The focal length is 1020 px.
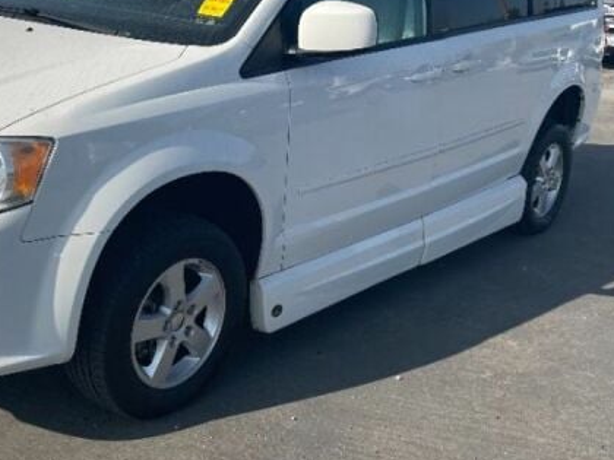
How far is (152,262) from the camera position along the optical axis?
332 centimetres

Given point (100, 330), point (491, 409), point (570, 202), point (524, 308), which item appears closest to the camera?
point (100, 330)

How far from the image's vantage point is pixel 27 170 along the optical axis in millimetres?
2964

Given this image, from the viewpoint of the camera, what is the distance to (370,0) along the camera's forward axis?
4.32 metres

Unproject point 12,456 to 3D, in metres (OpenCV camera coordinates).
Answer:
(-0.97, 0.75, 3.31)

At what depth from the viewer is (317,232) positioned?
4113mm

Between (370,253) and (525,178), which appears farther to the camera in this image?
(525,178)

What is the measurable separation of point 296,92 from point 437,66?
3.55ft

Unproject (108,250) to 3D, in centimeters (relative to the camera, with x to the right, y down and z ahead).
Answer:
(-64, 7, 326)

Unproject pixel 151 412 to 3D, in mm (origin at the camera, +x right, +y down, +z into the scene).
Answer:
(-550, 645, 3573)

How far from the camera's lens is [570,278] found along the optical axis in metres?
5.72

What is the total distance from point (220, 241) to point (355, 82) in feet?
3.17

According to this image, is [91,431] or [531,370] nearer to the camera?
[91,431]

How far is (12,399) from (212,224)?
0.98m

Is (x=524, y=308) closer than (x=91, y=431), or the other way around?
(x=91, y=431)

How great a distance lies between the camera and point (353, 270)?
4321 millimetres

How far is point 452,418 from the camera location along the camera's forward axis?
12.9 ft

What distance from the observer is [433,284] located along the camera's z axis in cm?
540

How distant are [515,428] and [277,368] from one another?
3.14 feet

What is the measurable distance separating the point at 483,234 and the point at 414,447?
2.00 meters

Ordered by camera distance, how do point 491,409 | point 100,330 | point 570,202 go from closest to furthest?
point 100,330, point 491,409, point 570,202

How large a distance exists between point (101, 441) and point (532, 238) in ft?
12.1

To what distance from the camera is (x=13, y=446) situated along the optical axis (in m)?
3.37
